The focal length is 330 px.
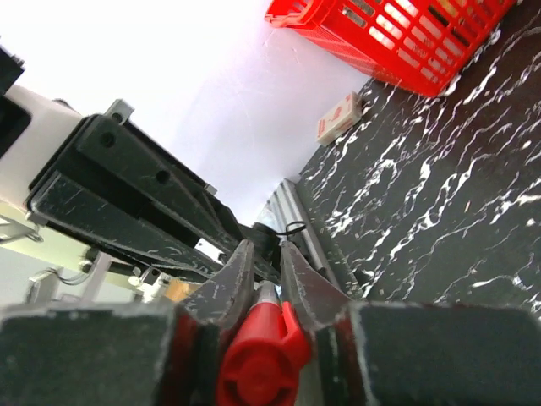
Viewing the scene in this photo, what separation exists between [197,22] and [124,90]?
197 millimetres

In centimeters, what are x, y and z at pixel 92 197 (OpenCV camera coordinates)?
(-9.1, -0.5, 16.4)

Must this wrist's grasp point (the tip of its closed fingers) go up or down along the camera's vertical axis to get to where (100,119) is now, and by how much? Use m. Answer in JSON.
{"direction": "up", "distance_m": 0.063}

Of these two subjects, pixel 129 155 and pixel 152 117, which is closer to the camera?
pixel 129 155

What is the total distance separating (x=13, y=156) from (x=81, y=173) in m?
0.04

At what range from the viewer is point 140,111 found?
0.69m

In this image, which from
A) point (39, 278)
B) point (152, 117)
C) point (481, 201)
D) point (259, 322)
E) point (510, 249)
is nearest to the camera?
point (259, 322)

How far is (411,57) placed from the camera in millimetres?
444

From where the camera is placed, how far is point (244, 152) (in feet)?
2.54

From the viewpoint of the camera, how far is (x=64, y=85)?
0.64m

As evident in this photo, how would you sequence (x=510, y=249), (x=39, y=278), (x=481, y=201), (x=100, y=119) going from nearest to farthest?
(x=100, y=119), (x=510, y=249), (x=481, y=201), (x=39, y=278)

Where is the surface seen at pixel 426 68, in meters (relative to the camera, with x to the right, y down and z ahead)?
(0.210, -0.190, 0.451)

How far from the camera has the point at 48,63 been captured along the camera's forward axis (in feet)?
2.02

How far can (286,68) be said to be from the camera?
68.7 cm

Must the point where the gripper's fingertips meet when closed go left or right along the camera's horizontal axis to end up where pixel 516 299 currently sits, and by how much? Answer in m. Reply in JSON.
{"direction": "right", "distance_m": 0.217}

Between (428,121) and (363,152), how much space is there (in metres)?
0.13

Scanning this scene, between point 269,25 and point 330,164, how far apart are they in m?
0.30

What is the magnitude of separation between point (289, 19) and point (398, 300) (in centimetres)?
38.2

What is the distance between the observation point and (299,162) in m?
0.80

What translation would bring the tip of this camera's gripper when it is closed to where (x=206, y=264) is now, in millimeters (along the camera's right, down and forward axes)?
(-34, 12, 29)

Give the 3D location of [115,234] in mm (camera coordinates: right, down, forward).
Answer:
(-81, 14, 169)

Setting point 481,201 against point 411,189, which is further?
point 411,189

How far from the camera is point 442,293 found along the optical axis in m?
0.35

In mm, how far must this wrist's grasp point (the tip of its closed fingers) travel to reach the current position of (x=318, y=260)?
415

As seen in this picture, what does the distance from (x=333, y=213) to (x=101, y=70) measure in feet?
1.71

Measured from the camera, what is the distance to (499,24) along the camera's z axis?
1.461ft
